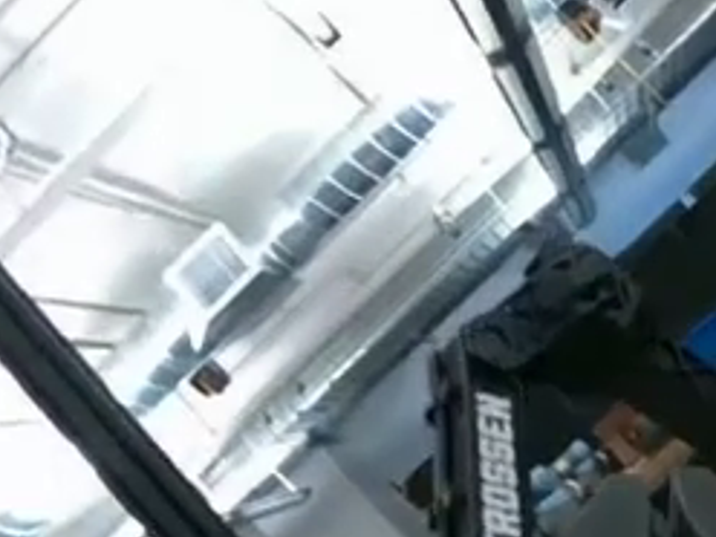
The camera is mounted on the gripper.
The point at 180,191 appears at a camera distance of 357 cm.
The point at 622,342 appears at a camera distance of 53 cm.
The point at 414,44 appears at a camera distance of 380 cm.
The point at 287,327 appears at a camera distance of 440 cm.
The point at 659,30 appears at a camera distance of 422 cm.
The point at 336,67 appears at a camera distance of 361 cm.
